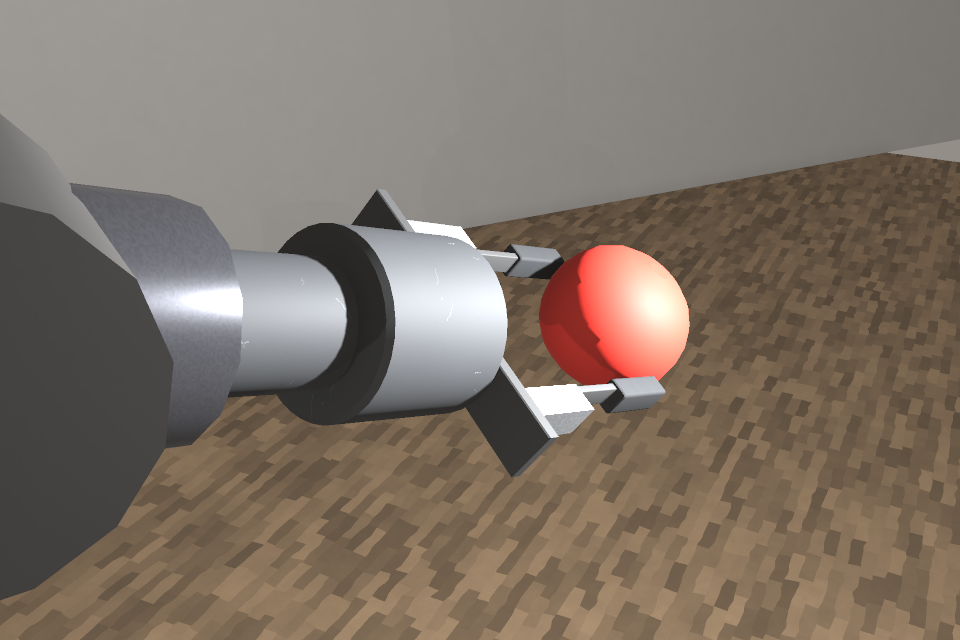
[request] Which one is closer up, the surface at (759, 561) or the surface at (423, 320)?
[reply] The surface at (423, 320)
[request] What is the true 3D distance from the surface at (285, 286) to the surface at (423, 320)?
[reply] 5.0cm
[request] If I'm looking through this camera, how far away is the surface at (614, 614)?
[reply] 161.8cm
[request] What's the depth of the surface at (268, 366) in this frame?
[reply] 29.9cm
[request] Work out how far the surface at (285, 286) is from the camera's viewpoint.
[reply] 30.3cm
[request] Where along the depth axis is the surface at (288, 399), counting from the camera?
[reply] 34.9cm
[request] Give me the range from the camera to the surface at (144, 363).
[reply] 21.7cm
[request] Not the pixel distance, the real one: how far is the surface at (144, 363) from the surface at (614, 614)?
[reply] 150.7cm
